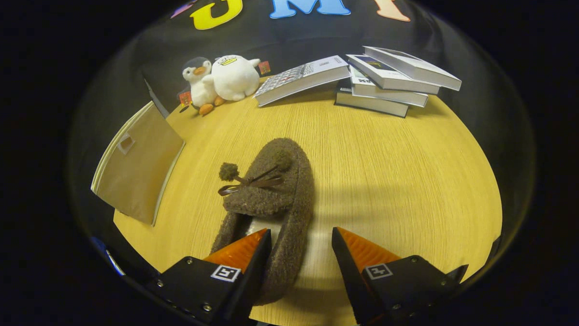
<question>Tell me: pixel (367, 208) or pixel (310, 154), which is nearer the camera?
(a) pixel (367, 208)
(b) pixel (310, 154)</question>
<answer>a</answer>
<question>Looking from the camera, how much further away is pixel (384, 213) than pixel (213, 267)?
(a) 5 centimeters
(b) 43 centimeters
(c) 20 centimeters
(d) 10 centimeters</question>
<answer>d</answer>
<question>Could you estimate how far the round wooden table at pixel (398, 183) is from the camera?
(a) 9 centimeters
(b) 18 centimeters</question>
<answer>b</answer>
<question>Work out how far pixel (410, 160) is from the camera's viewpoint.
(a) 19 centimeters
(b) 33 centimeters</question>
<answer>a</answer>
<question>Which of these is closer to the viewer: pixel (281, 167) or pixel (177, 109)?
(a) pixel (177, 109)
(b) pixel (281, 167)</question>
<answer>b</answer>
